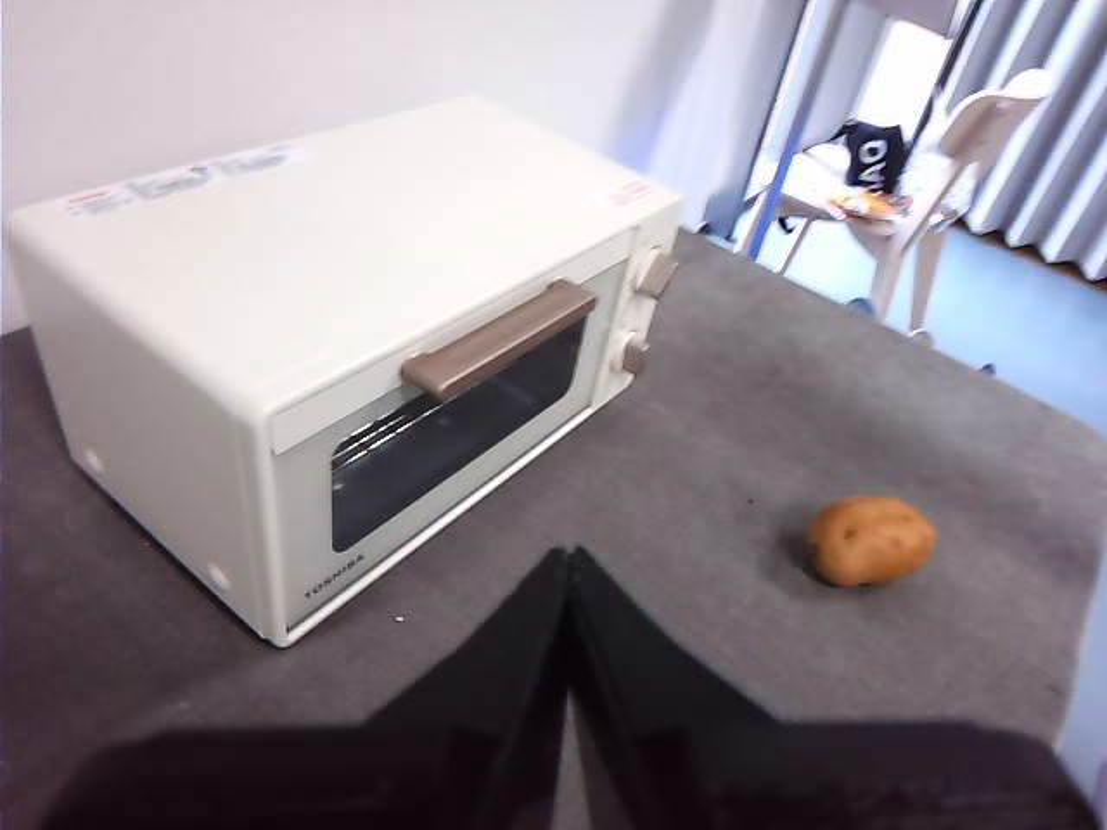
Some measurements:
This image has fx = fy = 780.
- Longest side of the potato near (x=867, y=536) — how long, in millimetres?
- 88 mm
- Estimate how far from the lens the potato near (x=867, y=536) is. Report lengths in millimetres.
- 550 mm
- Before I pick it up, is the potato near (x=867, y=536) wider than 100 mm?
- no
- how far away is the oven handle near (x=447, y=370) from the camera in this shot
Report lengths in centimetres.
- 38 cm
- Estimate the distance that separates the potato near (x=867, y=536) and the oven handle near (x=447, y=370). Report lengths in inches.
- 13 in
